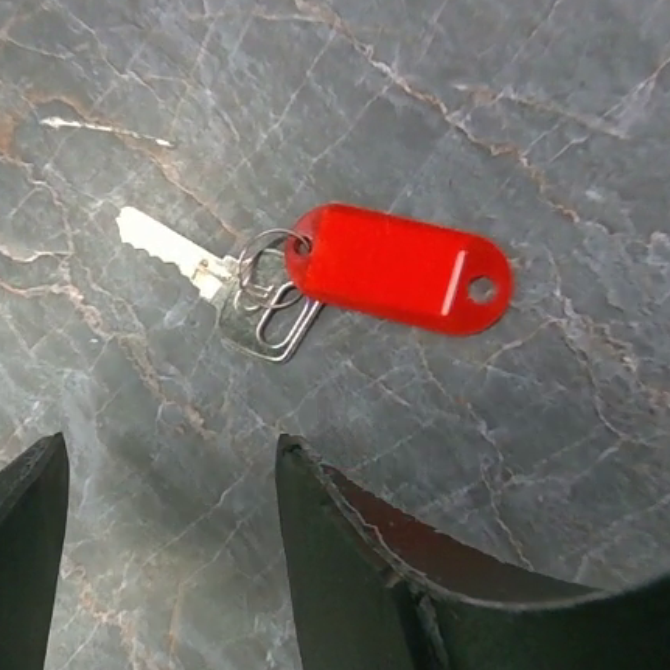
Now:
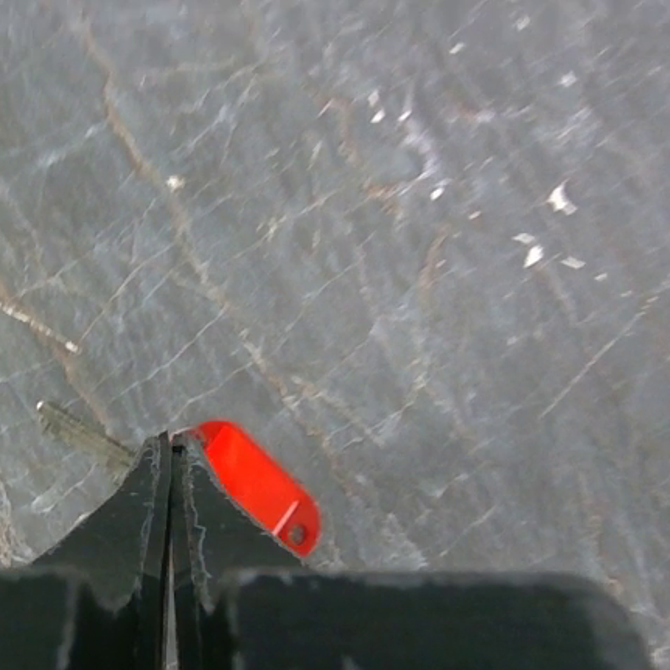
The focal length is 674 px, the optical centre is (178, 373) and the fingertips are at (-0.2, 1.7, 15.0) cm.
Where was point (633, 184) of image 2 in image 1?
out of view
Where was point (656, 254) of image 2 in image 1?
out of view
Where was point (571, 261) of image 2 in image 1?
out of view
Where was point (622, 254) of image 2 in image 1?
out of view
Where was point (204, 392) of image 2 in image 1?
[330, 143]
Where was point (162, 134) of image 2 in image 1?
out of view
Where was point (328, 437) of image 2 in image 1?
[527, 150]
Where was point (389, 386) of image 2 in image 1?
[626, 43]
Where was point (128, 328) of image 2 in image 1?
[219, 99]
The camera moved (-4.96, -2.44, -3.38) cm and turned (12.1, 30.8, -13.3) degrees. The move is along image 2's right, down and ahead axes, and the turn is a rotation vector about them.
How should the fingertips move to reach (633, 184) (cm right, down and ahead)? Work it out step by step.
In image 1: out of view, so can't triangulate
Depth by eye ≈ 24.5 cm
Right of the camera ≈ 16.7 cm
Down from the camera ≈ -7.0 cm
Offset = (right, down, depth) - fingertips = (16.7, -7.0, 24.5) - (-0.2, 1.7, 15.0) = (16.9, -8.7, 9.5) cm
Between the fingers? no
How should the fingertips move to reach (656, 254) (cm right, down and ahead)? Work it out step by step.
In image 1: out of view, so can't triangulate
Depth by eye ≈ 24.5 cm
Right of the camera ≈ 17.6 cm
Down from the camera ≈ -4.4 cm
Offset = (right, down, depth) - fingertips = (17.6, -4.4, 24.5) - (-0.2, 1.7, 15.0) = (17.8, -6.1, 9.5) cm
Between the fingers? no
